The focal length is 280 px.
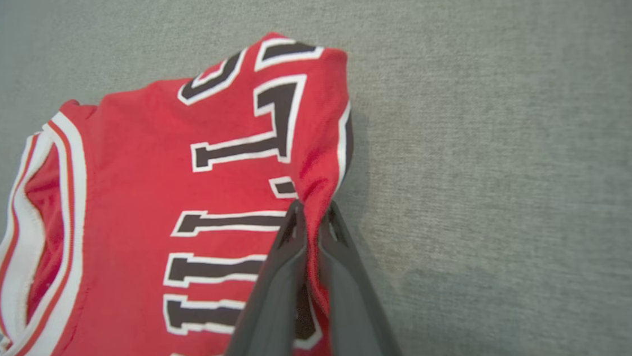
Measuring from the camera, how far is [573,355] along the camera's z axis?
3.68 inches

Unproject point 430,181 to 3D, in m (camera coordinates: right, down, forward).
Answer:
(0.047, 0.001, 0.118)

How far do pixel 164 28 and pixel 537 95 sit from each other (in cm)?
22.5

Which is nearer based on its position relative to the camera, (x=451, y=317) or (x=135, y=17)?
(x=451, y=317)

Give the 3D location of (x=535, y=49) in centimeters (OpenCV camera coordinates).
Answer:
(9.4, -5.5, 12.2)

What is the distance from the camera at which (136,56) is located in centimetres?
19.2

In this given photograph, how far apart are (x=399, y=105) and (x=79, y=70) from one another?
248 millimetres

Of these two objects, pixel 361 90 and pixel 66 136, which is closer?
pixel 361 90

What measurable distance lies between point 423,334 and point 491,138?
0.082 meters

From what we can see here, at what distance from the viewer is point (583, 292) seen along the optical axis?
9.7cm

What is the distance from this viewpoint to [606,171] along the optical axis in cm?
10.4

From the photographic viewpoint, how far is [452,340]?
0.103 m

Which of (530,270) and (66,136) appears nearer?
(530,270)

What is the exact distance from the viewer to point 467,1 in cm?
13.6

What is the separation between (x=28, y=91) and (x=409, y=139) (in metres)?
0.322

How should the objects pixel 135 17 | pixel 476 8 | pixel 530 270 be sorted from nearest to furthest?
pixel 530 270
pixel 476 8
pixel 135 17

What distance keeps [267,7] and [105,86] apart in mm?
131

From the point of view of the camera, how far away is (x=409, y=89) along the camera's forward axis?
13.0 cm

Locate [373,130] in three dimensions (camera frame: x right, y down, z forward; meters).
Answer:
(0.026, -0.021, 0.130)

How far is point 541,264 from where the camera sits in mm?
102

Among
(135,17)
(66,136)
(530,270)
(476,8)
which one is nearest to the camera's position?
(530,270)

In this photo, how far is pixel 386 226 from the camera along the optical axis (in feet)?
0.387
